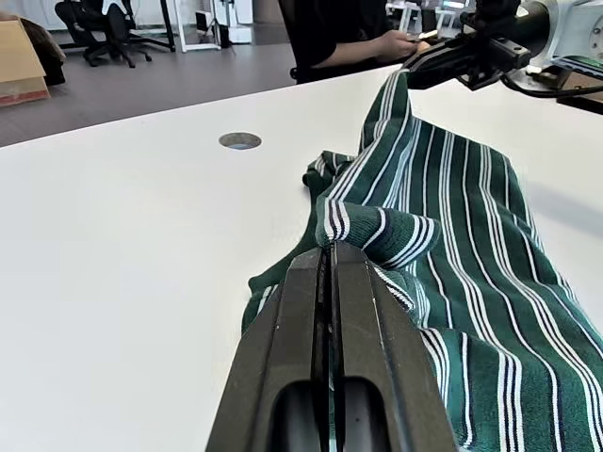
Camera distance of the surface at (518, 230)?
26.2 centimetres from the camera.
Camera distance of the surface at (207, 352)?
18.1 centimetres from the camera.
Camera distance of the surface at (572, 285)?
23.7 centimetres from the camera.
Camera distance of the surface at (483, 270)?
23.2 centimetres from the camera.
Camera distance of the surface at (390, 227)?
11.2 centimetres from the camera.
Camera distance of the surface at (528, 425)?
13.5 centimetres from the camera.
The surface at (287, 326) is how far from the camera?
I'd estimate 6.3 centimetres.
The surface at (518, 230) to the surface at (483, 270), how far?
That's roughly 6.7 centimetres.
